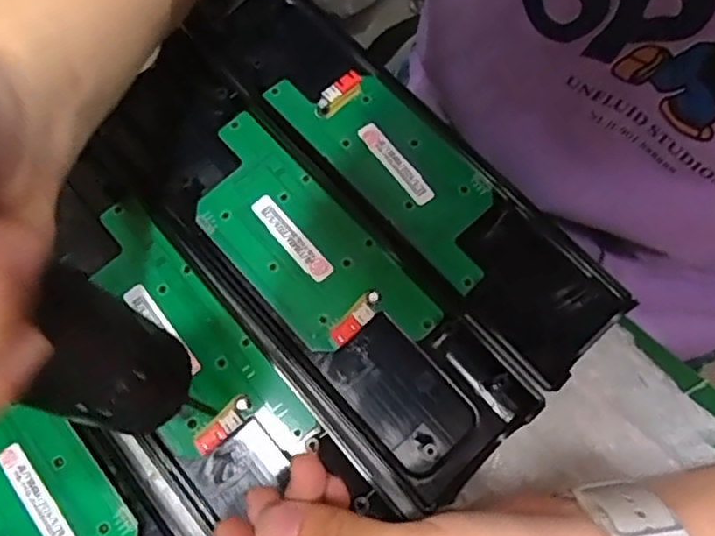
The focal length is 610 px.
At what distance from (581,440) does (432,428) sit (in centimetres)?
6.5

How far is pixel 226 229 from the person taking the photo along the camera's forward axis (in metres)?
0.28

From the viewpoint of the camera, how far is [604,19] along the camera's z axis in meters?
0.24

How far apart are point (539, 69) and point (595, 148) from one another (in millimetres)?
46

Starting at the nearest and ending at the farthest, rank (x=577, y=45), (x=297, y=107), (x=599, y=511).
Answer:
(x=599, y=511), (x=577, y=45), (x=297, y=107)

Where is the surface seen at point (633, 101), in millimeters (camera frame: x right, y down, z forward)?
(115, -70, 257)

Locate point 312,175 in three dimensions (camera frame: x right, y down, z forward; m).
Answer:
(-0.021, -0.044, 0.292)

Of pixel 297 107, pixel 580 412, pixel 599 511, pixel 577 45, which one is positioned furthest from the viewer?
pixel 297 107

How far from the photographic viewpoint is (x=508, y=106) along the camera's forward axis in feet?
0.99

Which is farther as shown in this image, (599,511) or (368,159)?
(368,159)

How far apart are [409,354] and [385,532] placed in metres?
0.10

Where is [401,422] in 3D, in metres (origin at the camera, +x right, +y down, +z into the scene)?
(0.019, 0.068, 0.273)

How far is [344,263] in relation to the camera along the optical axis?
28.1 centimetres

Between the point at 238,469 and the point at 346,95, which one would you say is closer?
the point at 238,469

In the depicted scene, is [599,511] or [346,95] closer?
[599,511]

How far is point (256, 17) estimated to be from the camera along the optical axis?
0.32m

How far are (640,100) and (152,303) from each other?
229mm

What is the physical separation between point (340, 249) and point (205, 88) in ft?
0.36

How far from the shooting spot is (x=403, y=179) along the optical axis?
0.966ft

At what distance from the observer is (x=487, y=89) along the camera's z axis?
0.30 meters

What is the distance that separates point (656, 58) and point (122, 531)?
0.29 metres

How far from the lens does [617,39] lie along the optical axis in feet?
0.79

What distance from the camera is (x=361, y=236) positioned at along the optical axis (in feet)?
0.93
